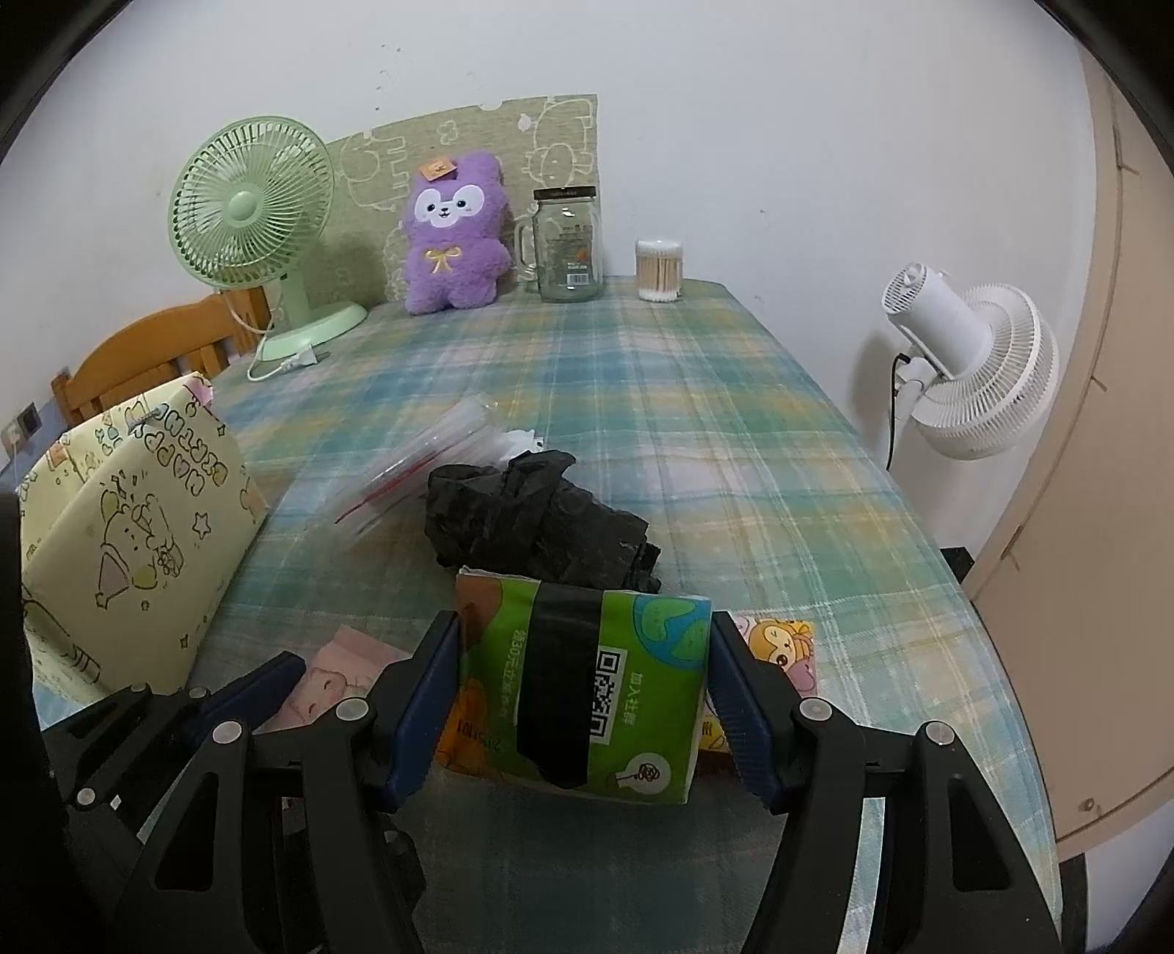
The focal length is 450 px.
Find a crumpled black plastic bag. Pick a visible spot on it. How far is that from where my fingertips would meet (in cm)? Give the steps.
Where the fingertips would meet: at (587, 629), depth ≈ 12.9 cm
Crumpled black plastic bag: at (535, 514), depth ≈ 16.5 cm
Forward = object depth - fingertip depth = 16.5 - 12.9 = 3.6 cm
Right of the fingertips ≈ -1.9 cm
Down from the fingertips ≈ -3.3 cm
Distance = sqrt(forward^2 + right^2 + down^2) = sqrt(3.6^2 + (-1.9)^2 + (-3.3)^2) = 5.2 cm
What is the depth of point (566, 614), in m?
0.110
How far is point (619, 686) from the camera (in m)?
0.100
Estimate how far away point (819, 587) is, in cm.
17.1
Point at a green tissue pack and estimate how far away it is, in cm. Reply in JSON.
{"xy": [579, 696], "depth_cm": 10.1}
